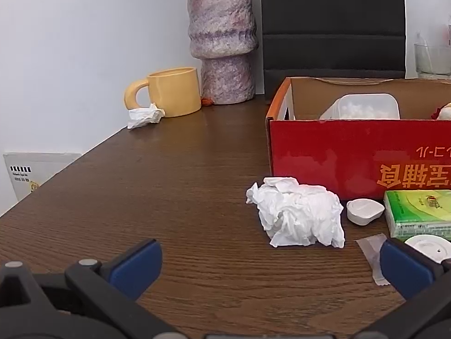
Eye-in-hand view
[request] Where is the small white cap at pixel (362, 209) relative to the green tissue pack in the image, left or right? Return JSON.
[reply] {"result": "left"}
[request] To reach the yellow mug, which is stationary, would the red cardboard box at pixel (430, 154) move closer to the camera or farther from the camera? Return JSON.
[reply] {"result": "farther"}
[request] From the viewpoint of the camera, is the crumpled white tissue to the right or left of the yellow mug? Return JSON.
[reply] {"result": "right"}
